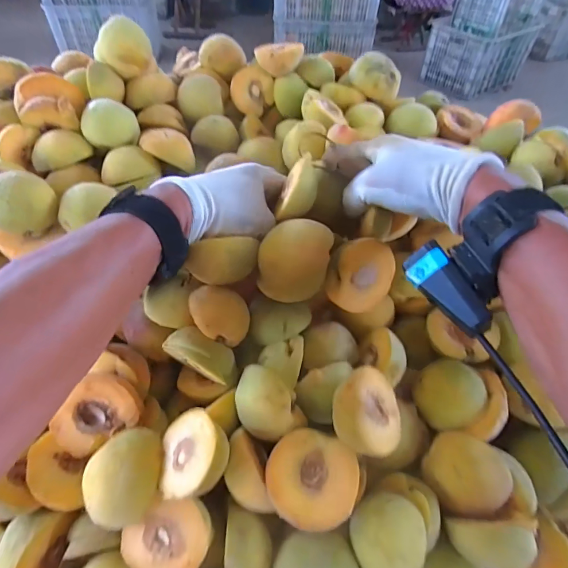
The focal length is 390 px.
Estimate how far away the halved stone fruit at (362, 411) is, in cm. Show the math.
Edges: (366, 365), (366, 456)
Actual span ≈ 6.5 cm
Span in the image = 456 − 365 = 91 px
Depth = focal length × actual span ÷ span in the image = 390 × 6.5 ÷ 91 = 27.9 cm
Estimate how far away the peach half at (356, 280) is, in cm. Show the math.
Edges: (360, 237), (360, 313)
Actual span ≈ 6.5 cm
Span in the image = 313 − 237 = 76 px
Depth = focal length × actual span ÷ span in the image = 390 × 6.5 ÷ 76 = 33.4 cm
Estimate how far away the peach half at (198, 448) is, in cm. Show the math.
Edges: (195, 407), (195, 496)
Actual span ≈ 6.3 cm
Span in the image = 496 − 407 = 89 px
Depth = focal length × actual span ÷ span in the image = 390 × 6.3 ÷ 89 = 27.6 cm
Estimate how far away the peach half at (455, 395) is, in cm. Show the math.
Edges: (412, 395), (488, 395)
Actual span ≈ 6.1 cm
Span in the image = 488 − 412 = 76 px
Depth = focal length × actual span ÷ span in the image = 390 × 6.1 ÷ 76 = 31.3 cm
